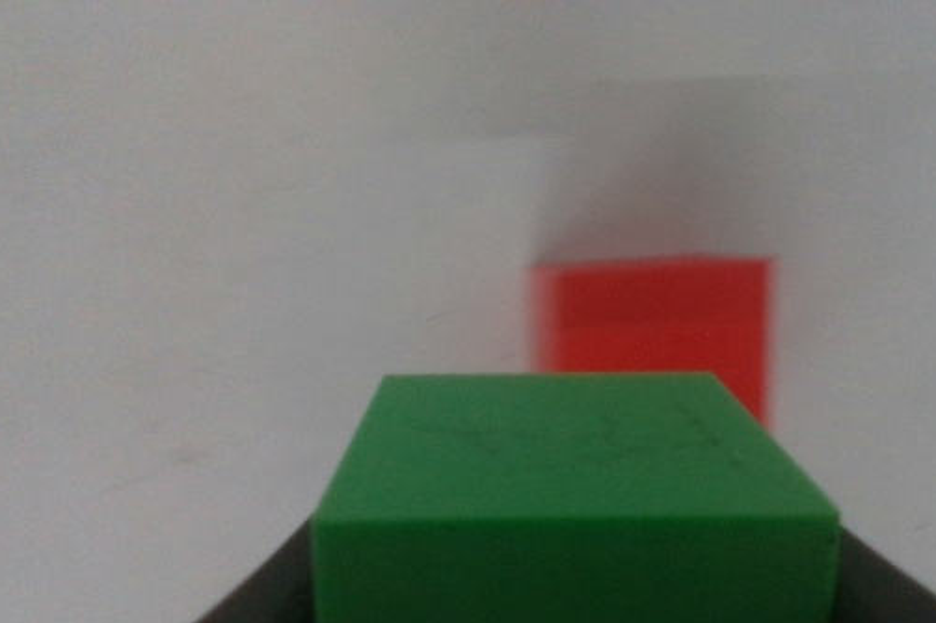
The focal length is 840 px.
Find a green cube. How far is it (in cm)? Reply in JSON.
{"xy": [575, 512], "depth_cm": 9.3}
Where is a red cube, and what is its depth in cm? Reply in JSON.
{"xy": [652, 335], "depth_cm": 21.3}
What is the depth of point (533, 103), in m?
0.233
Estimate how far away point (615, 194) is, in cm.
23.8
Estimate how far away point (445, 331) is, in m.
0.235
